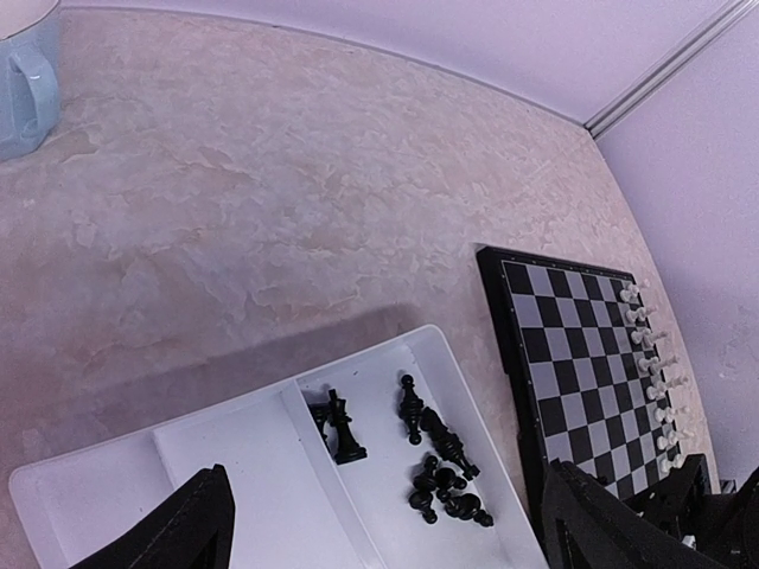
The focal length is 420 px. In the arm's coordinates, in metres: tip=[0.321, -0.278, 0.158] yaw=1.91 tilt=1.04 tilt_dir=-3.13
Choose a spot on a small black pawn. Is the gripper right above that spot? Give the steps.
Small black pawn: at (409, 411)
Where the gripper would land: (258, 490)
Error right in the image ≈ 0.094 m
Error up in the image ≈ 0.054 m
Image right, in the arm's axes = (cos(yaw), sin(yaw)) = (cos(1.91), sin(1.91)) = (-0.333, 0.943)
Image up, in the arm's axes = (-sin(yaw), cos(yaw)) = (-0.943, -0.333)
Move = error right · image right + error up · image up = 0.094 · (-0.333, 0.943) + 0.054 · (-0.943, -0.333) = (-0.082, 0.071) m
Goal = tip + move = (0.321, -0.278) + (-0.082, 0.071) = (0.239, -0.207) m
Length of the move = √((-0.082)² + 0.071²) = 0.108 m
Lined up (within 0.02 m)? 0.108 ≥ 0.02, so no
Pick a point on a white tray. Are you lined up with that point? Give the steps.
White tray: at (312, 512)
Where the gripper would land: (258, 490)
Error right in the image ≈ 0.032 m
Error up in the image ≈ -0.011 m
Image right, in the arm's axes = (cos(yaw), sin(yaw)) = (cos(1.91), sin(1.91)) = (-0.333, 0.943)
Image up, in the arm's axes = (-sin(yaw), cos(yaw)) = (-0.943, -0.333)
Move = error right · image right + error up · image up = 0.032 · (-0.333, 0.943) + (-0.011) · (-0.943, -0.333) = (0.000, 0.034) m
Goal = tip + move = (0.321, -0.278) + (0.000, 0.034) = (0.321, -0.244) m
Length of the move = √(0.000² + 0.034²) = 0.034 m
Lined up (within 0.02 m)? 0.034 ≥ 0.02, so no
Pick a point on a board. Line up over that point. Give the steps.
Board: at (571, 356)
Where the gripper would land: (258, 490)
Error right in the image ≈ 0.268 m
Error up in the image ≈ 0.111 m
Image right, in the arm's axes = (cos(yaw), sin(yaw)) = (cos(1.91), sin(1.91)) = (-0.333, 0.943)
Image up, in the arm's axes = (-sin(yaw), cos(yaw)) = (-0.943, -0.333)
Move = error right · image right + error up · image up = 0.268 · (-0.333, 0.943) + 0.111 · (-0.943, -0.333) = (-0.194, 0.216) m
Goal = tip + move = (0.321, -0.278) + (-0.194, 0.216) = (0.127, -0.062) m
Length of the move = √((-0.194)² + 0.216²) = 0.290 m
Lined up to begin with (within 0.02 m)? 0.290 ≥ 0.02, so no
